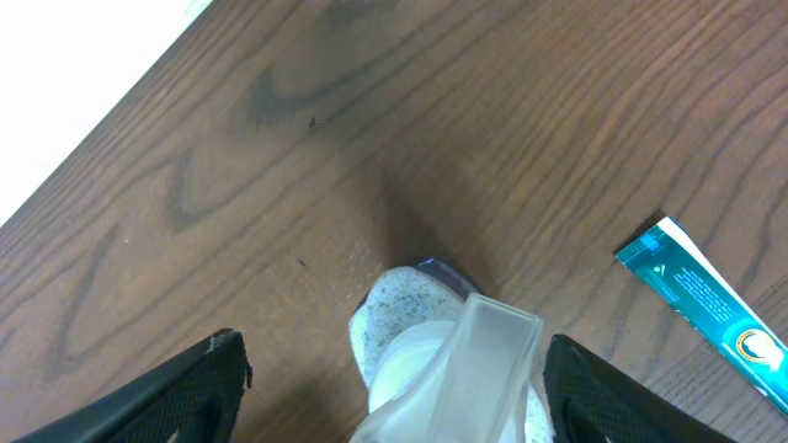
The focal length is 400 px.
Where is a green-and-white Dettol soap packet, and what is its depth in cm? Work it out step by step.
Pixel: (663, 257)
Edges: (702, 334), (738, 295)
Span in pixels = sqrt((738 - 702)**2 + (334 - 295)**2) = 53 px
True span ~ 2.5 cm
Distance = focal length * true span / span in pixels = 400 * 2.5 / 53 = 18.9 cm
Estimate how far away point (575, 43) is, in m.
0.225
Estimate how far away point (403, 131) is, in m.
0.240
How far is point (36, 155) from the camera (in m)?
0.279
